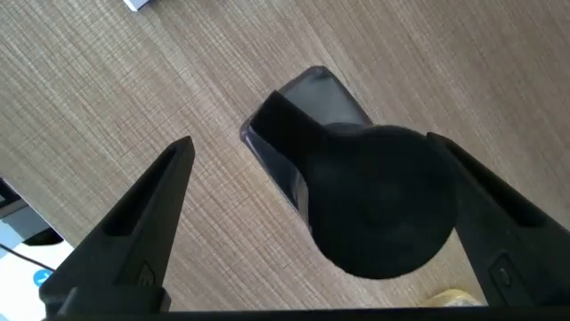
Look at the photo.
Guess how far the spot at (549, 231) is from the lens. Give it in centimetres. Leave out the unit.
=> 7.2
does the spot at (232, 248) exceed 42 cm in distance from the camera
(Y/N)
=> N.
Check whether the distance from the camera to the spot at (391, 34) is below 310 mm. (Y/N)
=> Y.
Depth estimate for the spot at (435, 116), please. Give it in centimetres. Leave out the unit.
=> 18.2
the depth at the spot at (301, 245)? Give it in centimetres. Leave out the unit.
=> 18.1
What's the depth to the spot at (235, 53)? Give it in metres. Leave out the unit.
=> 0.165
